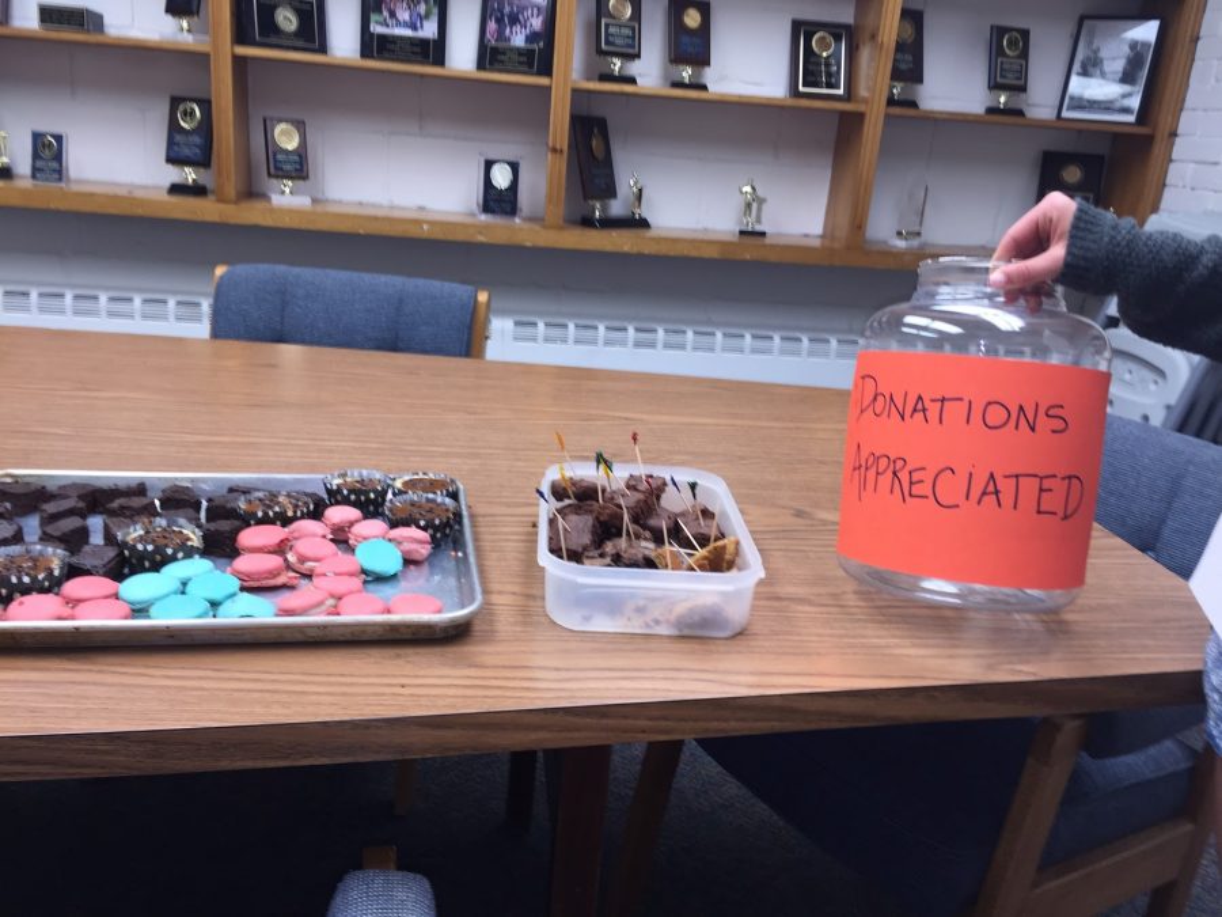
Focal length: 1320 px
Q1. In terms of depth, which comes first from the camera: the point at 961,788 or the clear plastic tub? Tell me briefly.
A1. I'd say the clear plastic tub.

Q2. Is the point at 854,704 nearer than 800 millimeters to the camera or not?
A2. no

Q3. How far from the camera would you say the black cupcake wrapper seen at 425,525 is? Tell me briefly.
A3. Approximately 1126 millimeters.

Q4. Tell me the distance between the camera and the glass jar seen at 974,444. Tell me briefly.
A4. Close to 1077 millimeters.

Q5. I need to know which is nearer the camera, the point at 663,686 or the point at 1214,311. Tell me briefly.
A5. The point at 663,686 sits closer.

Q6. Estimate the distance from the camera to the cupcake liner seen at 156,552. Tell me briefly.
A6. Close to 1027 millimeters.

